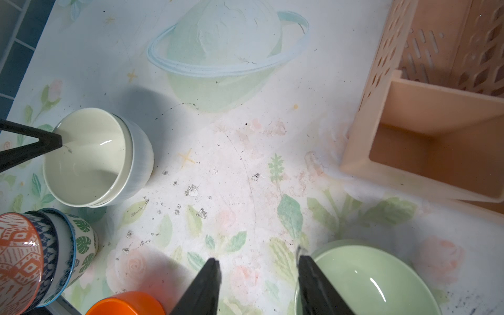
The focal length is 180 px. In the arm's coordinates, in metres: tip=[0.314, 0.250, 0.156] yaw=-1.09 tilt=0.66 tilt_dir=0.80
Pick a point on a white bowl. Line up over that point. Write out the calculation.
White bowl: pixel (142, 160)
Spot straight below the gripper: (279, 221)
Error right in the picture ≈ -0.177 m
Error up in the picture ≈ 0.072 m
Picture right, in the arm's axes = (cos(yaw), sin(yaw)) = (cos(-1.09), sin(-1.09)) = (0.462, -0.887)
Picture up, in the arm's axes = (-sin(yaw), cos(yaw)) = (0.887, 0.462)
Move = error right · picture right + error up · picture up = -0.177 · (0.462, -0.887) + 0.072 · (0.887, 0.462) = (-0.018, 0.190) m
Goal = tip + move = (0.314, 0.250) + (-0.018, 0.190) = (0.296, 0.440) m
Length of the move = √((-0.018)² + 0.190²) = 0.191 m
Lined up before moving (within 0.02 m)? 0.191 ≥ 0.02, so no
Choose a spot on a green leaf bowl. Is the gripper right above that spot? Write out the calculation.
Green leaf bowl: pixel (84, 243)
Spot straight below the gripper: (279, 221)
Error right in the picture ≈ -0.273 m
Error up in the picture ≈ -0.036 m
Picture right, in the arm's axes = (cos(yaw), sin(yaw)) = (cos(-1.09), sin(-1.09)) = (0.462, -0.887)
Picture up, in the arm's axes = (-sin(yaw), cos(yaw)) = (0.887, 0.462)
Move = error right · picture right + error up · picture up = -0.273 · (0.462, -0.887) + (-0.036) · (0.887, 0.462) = (-0.158, 0.226) m
Goal = tip + move = (0.314, 0.250) + (-0.158, 0.226) = (0.156, 0.476) m
Length of the move = √((-0.158)² + 0.226²) = 0.276 m
Lined up (within 0.02 m)? 0.276 ≥ 0.02, so no
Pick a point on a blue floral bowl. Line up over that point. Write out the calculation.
Blue floral bowl: pixel (51, 246)
Spot straight below the gripper: (279, 221)
Error right in the picture ≈ -0.273 m
Error up in the picture ≈ -0.029 m
Picture right, in the arm's axes = (cos(yaw), sin(yaw)) = (cos(-1.09), sin(-1.09)) = (0.462, -0.887)
Picture up, in the arm's axes = (-sin(yaw), cos(yaw)) = (0.887, 0.462)
Move = error right · picture right + error up · picture up = -0.273 · (0.462, -0.887) + (-0.029) · (0.887, 0.462) = (-0.152, 0.229) m
Goal = tip + move = (0.314, 0.250) + (-0.152, 0.229) = (0.162, 0.479) m
Length of the move = √((-0.152)² + 0.229²) = 0.275 m
Lined up before moving (within 0.02 m)? 0.275 ≥ 0.02, so no
